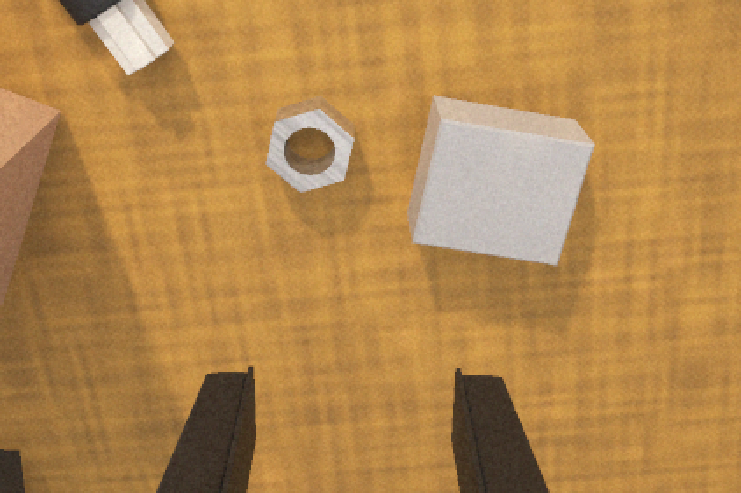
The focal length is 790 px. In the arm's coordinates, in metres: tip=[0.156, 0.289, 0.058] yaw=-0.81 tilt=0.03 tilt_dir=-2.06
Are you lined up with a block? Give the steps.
Block: pixel (497, 181)
Spot straight below the gripper: (352, 131)
Error right in the image: about 0.033 m
Error up in the image: about -0.006 m
Image right, in the arm's axes = (cos(yaw), sin(yaw)) = (cos(-0.81), sin(-0.81)) = (0.689, -0.724)
Image up, in the arm's axes = (-sin(yaw), cos(yaw)) = (0.724, 0.689)
Move = error right * image right + error up * image up = 0.033 * (0.689, -0.724) + (-0.006) * (0.724, 0.689) = (0.018, -0.028) m
Goal = tip + move = (0.156, 0.289) + (0.018, -0.028) = (0.174, 0.261) m
Distance to move = sqrt(0.018^2 + (-0.028)^2) = 0.033 m
Lined up (within 0.02 m)? 0.033 >= 0.02, so no
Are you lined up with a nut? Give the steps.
Nut: pixel (308, 167)
Spot straight below the gripper: (352, 131)
Error right in the image: about -0.011 m
Error up in the image: about -0.007 m
Image right, in the arm's axes = (cos(yaw), sin(yaw)) = (cos(-0.81), sin(-0.81)) = (0.689, -0.724)
Image up, in the arm's axes = (-sin(yaw), cos(yaw)) = (0.724, 0.689)
Move = error right * image right + error up * image up = -0.011 * (0.689, -0.724) + (-0.007) * (0.724, 0.689) = (-0.013, 0.003) m
Goal = tip + move = (0.156, 0.289) + (-0.013, 0.003) = (0.143, 0.292) m
Distance to move = sqrt((-0.013)^2 + 0.003^2) = 0.013 m
Lined up (within 0.02 m)? 0.013 < 0.02, so yes
